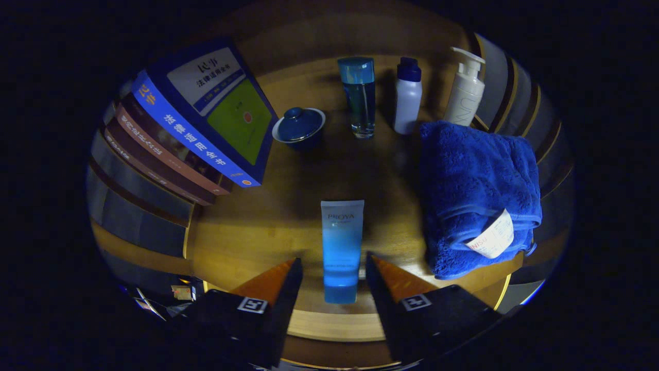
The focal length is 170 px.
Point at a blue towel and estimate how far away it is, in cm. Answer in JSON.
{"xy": [470, 191], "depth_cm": 9.7}
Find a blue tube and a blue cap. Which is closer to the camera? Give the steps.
Blue tube: at (342, 212), depth ≈ 18.4 cm
Blue cap: at (356, 78), depth ≈ 12.8 cm
Compare the depths: 12.8 < 18.4
Answer: blue cap
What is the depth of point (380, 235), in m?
0.17
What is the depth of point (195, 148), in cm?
13.4
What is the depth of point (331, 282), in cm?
14.3
